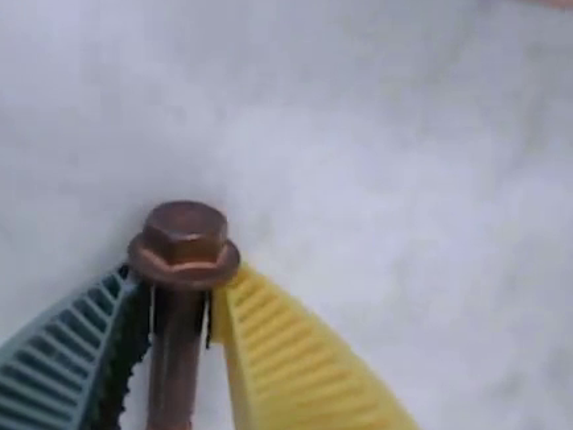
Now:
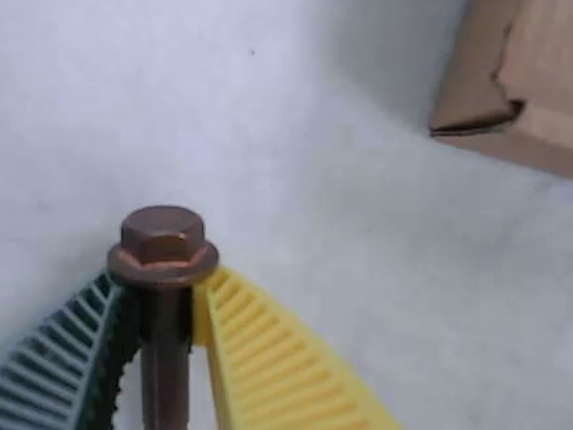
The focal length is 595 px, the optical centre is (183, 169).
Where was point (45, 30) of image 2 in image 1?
out of view
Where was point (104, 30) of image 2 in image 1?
out of view
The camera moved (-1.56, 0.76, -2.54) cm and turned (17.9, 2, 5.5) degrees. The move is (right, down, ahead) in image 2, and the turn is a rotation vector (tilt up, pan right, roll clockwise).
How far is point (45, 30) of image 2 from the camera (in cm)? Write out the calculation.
In image 1: out of view, so can't triangulate
Depth: about 16.3 cm
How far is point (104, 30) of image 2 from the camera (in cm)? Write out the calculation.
In image 1: out of view, so can't triangulate
Depth: about 16.3 cm
